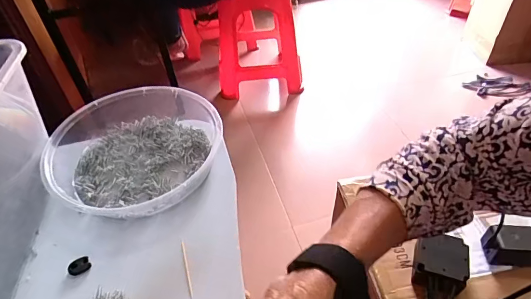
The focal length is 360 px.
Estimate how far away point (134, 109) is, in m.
0.385
